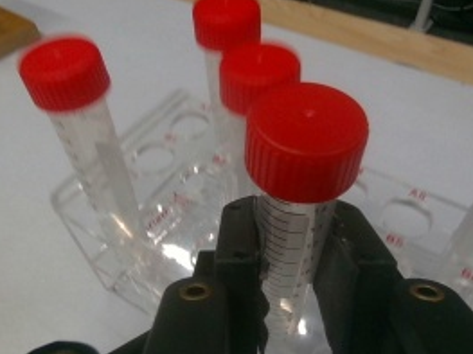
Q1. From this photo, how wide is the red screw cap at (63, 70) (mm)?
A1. 20 mm

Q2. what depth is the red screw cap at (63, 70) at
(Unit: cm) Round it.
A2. 10 cm

